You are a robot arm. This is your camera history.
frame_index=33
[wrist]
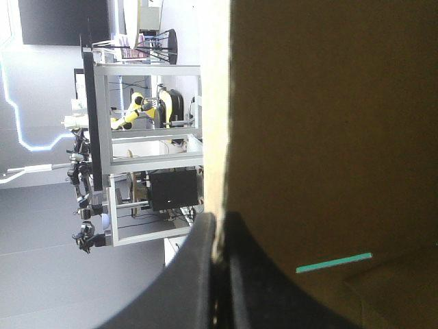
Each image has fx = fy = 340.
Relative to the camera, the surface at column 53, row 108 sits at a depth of 2.36 metres.
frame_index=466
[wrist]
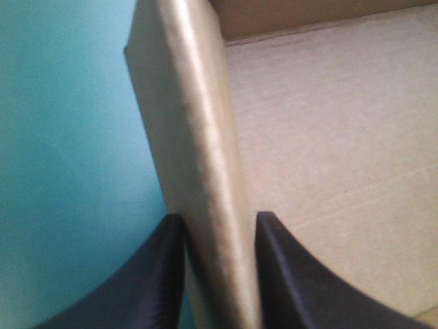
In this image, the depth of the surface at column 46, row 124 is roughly 0.35 metres.
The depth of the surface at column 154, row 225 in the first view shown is 1.46 metres.
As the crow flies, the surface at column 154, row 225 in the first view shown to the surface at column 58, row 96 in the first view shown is 1.41 metres.
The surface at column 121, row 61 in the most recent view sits 0.38 metres from the camera.
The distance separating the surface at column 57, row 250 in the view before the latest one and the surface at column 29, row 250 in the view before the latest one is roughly 0.12 metres.
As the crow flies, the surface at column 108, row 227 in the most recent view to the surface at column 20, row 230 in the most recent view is 0.08 metres.
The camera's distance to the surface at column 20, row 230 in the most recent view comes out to 0.31 metres.
